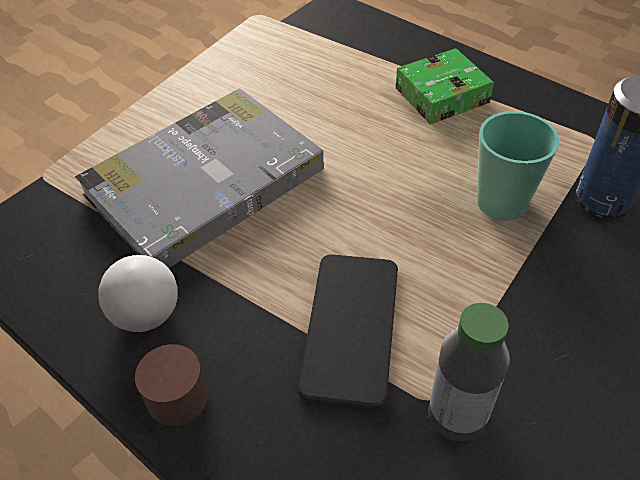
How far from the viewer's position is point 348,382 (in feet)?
1.753

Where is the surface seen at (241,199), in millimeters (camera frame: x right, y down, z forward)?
(-75, -39, 642)

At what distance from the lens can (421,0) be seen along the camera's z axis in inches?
95.80

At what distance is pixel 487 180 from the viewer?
0.620 meters

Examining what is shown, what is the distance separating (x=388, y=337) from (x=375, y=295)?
1.73 inches

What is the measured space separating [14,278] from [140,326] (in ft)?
0.522

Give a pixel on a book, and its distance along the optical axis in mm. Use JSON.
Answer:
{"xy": [200, 177], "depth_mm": 663}

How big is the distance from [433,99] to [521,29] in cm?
176.2

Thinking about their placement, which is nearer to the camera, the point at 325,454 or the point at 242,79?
the point at 325,454

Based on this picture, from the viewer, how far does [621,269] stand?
61.0cm

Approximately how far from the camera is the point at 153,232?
618 mm

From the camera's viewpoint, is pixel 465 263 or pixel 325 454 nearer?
pixel 325 454

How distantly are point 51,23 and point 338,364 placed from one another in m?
2.273

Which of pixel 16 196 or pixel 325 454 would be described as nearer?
pixel 325 454

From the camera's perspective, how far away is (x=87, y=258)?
636mm

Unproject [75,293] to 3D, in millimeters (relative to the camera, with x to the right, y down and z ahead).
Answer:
(-222, 49, 610)

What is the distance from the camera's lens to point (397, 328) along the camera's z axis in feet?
1.888

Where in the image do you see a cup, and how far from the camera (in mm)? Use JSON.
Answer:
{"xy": [507, 176], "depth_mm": 598}

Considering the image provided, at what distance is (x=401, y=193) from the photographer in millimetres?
679
